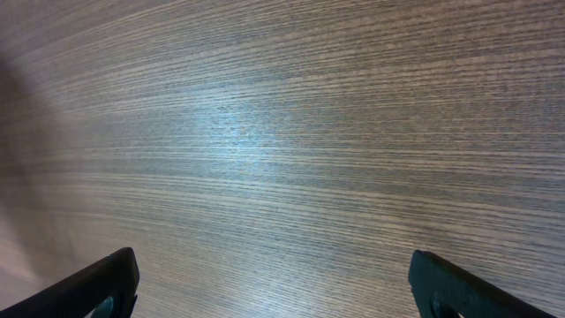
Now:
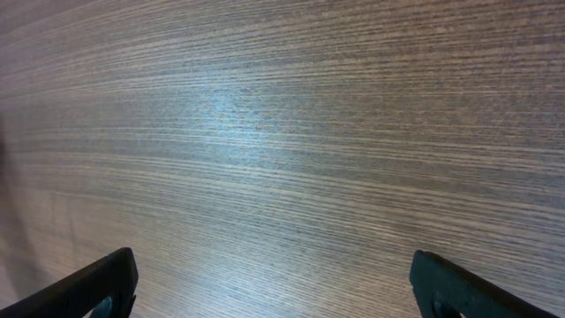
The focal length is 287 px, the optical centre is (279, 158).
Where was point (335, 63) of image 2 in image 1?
[299, 79]
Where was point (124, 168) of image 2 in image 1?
[116, 186]
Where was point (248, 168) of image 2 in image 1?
[228, 181]
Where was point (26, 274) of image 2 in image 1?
[28, 293]
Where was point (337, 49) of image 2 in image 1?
[301, 67]
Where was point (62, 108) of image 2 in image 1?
[57, 131]
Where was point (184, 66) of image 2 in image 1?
[166, 88]
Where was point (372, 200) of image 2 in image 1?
[340, 206]
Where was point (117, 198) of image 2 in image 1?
[111, 215]
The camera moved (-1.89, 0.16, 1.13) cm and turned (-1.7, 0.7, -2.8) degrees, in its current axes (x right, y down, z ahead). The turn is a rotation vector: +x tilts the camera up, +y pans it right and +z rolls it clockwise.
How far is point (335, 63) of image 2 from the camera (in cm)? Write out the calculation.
In image 1: (299, 79)
Lens distortion: small
With the camera's turn undone = (299, 79) rotated by (1.7, -0.7, 2.8) degrees = (300, 71)
Shift in x = 300 - 335 = -35 px
Pixels from centre = 300 - 279 = 21 px
Depth = (focal length × move right - pixels from centre × move ahead) / shift = (287 × (-1.89) - 21 × 1.13) / (-35) = (-542.43 - 23.73) / (-35) = -566.16 / (-35) = 16.2 cm
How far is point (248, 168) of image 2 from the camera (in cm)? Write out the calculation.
In image 1: (228, 181)
Lens distortion: small
With the camera's turn undone = (228, 181) rotated by (1.7, -0.7, 2.8) degrees = (224, 170)
Shift in x = 224 - 248 = -24 px
Pixels from centre = 224 - 279 = -55 px
Depth = (focal length × move right - pixels from centre × move ahead) / shift = (287 × (-1.89) - (-55) × 1.13) / (-24) = (-542.43 - (-62.15)) / (-24) = -480.28 / (-24) = 20.0 cm
